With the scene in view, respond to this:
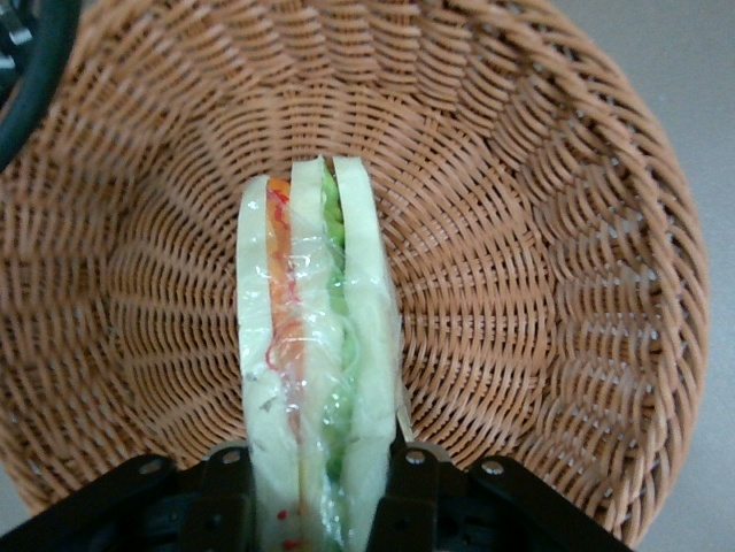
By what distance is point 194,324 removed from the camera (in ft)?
0.717

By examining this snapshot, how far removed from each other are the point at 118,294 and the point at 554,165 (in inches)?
8.37

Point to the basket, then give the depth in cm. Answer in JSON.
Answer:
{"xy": [517, 289], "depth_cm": 19.5}

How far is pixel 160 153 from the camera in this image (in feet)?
0.705

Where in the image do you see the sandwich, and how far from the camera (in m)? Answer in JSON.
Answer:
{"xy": [315, 334], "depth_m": 0.120}

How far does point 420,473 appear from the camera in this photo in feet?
0.361

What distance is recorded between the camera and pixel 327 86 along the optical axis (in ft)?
0.659

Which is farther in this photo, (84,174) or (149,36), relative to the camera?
(84,174)

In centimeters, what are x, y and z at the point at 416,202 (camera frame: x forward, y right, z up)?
(19.6, 2.0, 3.5)

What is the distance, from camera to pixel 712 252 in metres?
0.199

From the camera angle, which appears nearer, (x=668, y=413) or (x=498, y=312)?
(x=668, y=413)

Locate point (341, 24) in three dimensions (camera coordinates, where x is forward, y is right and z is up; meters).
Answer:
(0.173, -0.011, 0.100)

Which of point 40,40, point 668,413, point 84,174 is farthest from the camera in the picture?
point 84,174

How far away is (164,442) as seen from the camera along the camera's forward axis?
0.755 feet

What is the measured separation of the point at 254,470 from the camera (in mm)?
110

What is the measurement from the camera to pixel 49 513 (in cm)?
9.6

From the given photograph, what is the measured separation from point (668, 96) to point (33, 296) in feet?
0.977

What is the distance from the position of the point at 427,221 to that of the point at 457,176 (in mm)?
23

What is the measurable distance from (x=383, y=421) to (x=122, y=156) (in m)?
0.175
